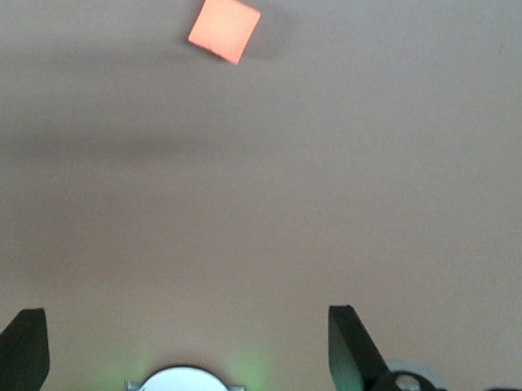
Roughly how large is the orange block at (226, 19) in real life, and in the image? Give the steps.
Actual span ≈ 6.3 cm
Edges: (211, 50), (236, 0)
Span in the image = √((236 − 211)² + (50 − 0)²) = 56 px
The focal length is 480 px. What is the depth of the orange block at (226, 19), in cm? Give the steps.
Depth = focal length × actual span ÷ span in the image = 480 × 6.3 ÷ 56 = 54.0 cm
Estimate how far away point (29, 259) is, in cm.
68.7
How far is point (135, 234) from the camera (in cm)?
67.1
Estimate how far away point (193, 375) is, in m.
0.710
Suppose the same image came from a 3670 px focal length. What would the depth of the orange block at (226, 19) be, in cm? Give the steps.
Depth = focal length × actual span ÷ span in the image = 3670 × 6.3 ÷ 56 = 412.9 cm
